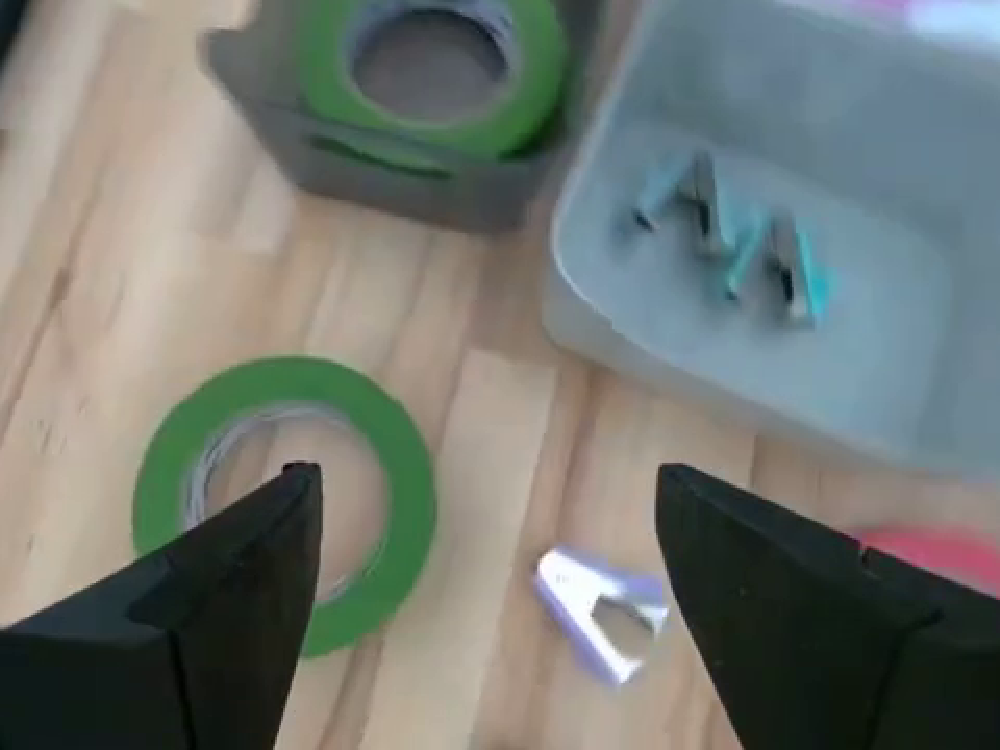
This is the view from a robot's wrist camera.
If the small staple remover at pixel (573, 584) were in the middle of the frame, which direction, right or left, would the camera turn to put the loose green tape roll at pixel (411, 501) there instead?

left

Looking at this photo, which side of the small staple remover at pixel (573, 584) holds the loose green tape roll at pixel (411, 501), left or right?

left

